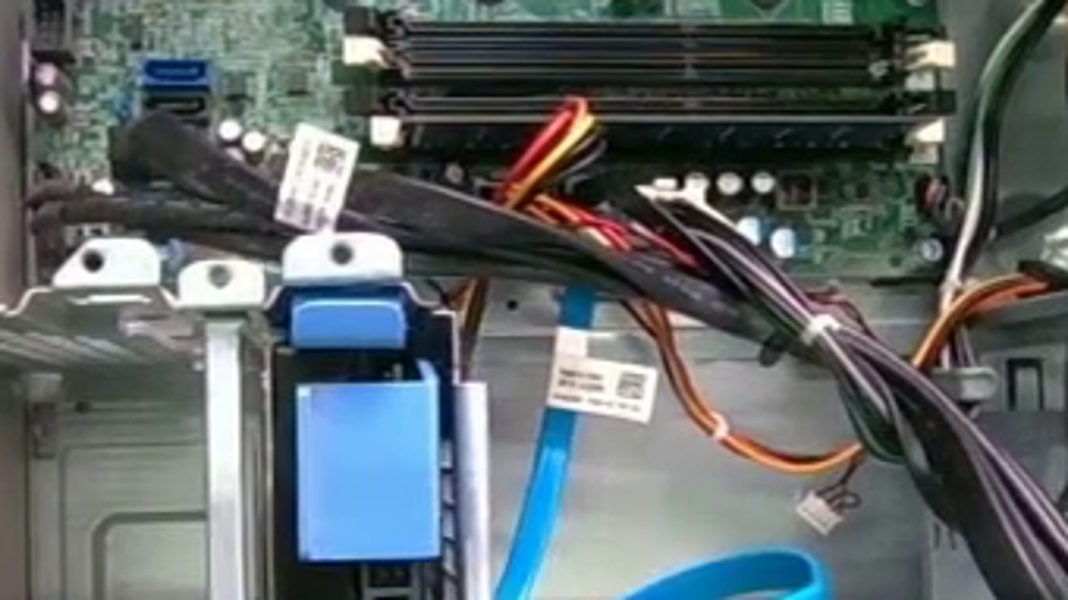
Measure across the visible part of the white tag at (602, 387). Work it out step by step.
Physical size ≈ 2.4 cm
Edges: (550, 379), (655, 396)
Size in pixels = √((655 − 550)² + (396 − 379)²) = 106 px
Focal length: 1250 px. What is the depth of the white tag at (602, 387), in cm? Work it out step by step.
Depth = focal length × physical size / size in pixels = 1250 × 2.4 / 106 = 28.3 cm
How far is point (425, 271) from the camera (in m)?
0.267
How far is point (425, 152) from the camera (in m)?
0.321
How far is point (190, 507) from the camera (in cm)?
33.1
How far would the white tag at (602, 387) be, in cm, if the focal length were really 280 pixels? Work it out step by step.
Depth = focal length × physical size / size in pixels = 280 × 2.4 / 106 = 6.3 cm
